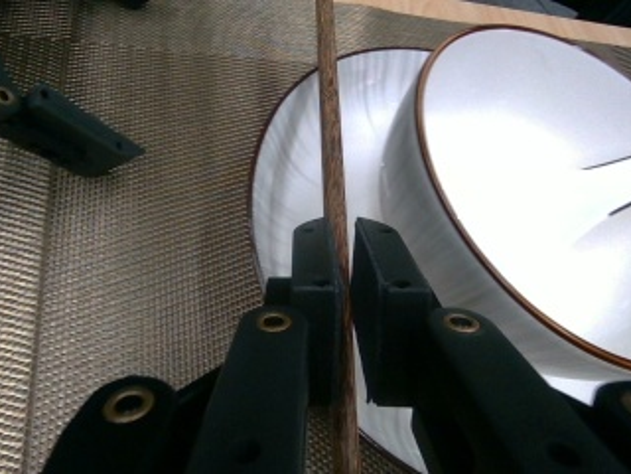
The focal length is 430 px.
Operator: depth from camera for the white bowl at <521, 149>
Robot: 15.7 cm
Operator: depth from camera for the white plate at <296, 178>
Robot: 16.7 cm
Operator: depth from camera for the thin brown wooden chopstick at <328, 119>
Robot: 12.8 cm
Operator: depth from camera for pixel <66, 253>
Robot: 14.4 cm
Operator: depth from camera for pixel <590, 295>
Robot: 14.5 cm
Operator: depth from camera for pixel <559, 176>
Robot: 15.6 cm
